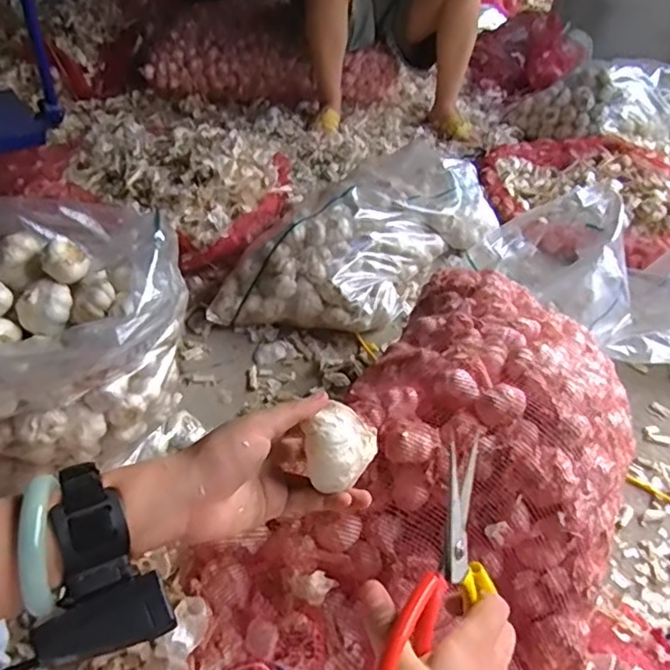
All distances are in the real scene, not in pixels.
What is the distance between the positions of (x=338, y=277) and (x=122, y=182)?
0.525 meters

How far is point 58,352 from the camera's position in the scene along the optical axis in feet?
1.740

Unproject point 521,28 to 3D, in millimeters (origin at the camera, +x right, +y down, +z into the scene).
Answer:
(671, -1102, 2160)

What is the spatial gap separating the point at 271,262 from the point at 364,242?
0.190m

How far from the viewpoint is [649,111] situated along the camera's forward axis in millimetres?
1689

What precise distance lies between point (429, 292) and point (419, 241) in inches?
11.12

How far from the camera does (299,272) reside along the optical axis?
1100 millimetres

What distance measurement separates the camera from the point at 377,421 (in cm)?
69.7

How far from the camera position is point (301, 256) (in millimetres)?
1109

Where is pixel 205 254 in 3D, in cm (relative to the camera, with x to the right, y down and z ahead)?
(-25.6, -15.9, 119.4)

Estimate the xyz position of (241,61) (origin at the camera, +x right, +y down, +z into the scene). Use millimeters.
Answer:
(-281, -823, 1810)

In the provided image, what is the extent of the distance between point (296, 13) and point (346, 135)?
0.435 m

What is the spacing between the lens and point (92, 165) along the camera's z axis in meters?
1.313

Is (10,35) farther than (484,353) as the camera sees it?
Yes

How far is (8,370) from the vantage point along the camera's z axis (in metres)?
0.533

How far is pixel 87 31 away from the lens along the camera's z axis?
192.1 centimetres

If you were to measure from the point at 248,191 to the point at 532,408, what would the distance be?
81.2 centimetres

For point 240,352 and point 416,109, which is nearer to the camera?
point 240,352

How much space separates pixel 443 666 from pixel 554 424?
39.8 centimetres

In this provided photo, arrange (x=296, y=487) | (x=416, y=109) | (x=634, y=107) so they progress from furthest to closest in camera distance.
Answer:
(x=416, y=109)
(x=634, y=107)
(x=296, y=487)

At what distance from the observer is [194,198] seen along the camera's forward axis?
1.221m

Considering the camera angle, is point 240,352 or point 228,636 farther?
point 240,352

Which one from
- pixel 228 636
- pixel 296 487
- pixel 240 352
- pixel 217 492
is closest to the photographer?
pixel 217 492
